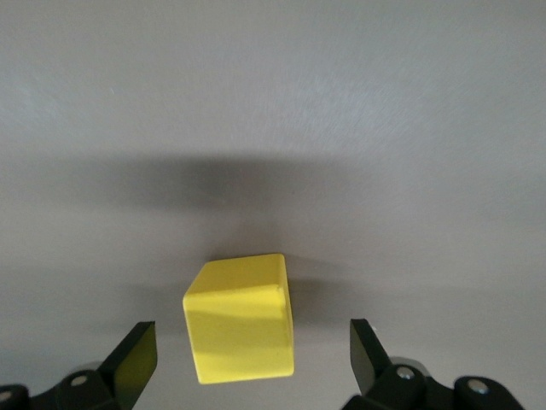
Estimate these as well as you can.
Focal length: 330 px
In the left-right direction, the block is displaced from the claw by 5 mm to the left.
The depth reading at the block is 156 mm.
